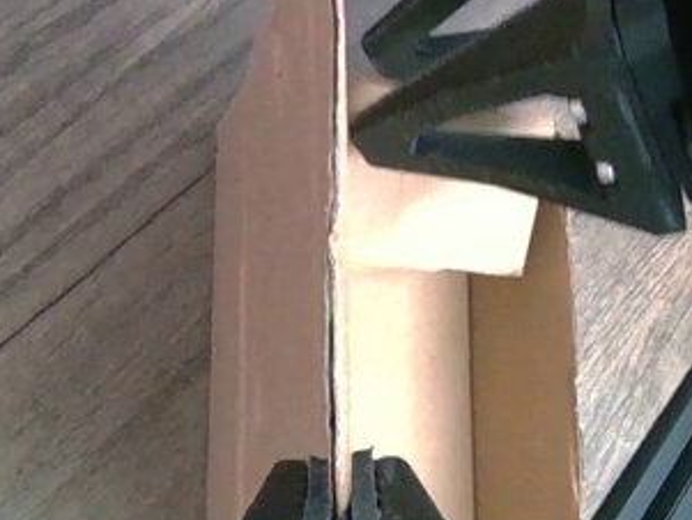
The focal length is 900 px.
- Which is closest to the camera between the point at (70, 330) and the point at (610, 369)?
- the point at (70, 330)
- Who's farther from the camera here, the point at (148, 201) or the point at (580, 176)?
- the point at (148, 201)
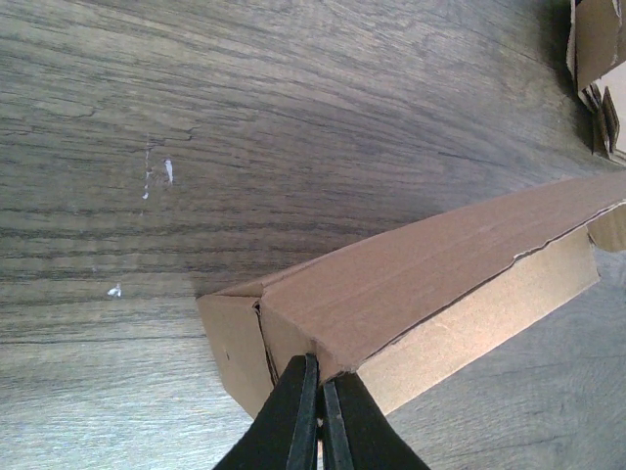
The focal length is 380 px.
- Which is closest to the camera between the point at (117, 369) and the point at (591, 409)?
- the point at (117, 369)
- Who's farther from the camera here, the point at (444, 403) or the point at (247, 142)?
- the point at (444, 403)
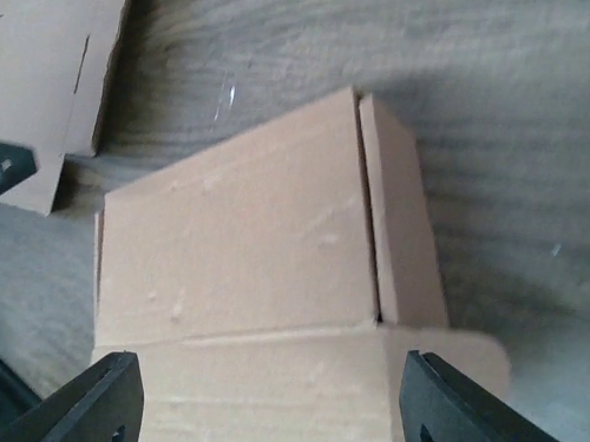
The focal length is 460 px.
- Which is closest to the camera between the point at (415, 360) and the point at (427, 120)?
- the point at (415, 360)
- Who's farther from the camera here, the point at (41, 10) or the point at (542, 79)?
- the point at (41, 10)
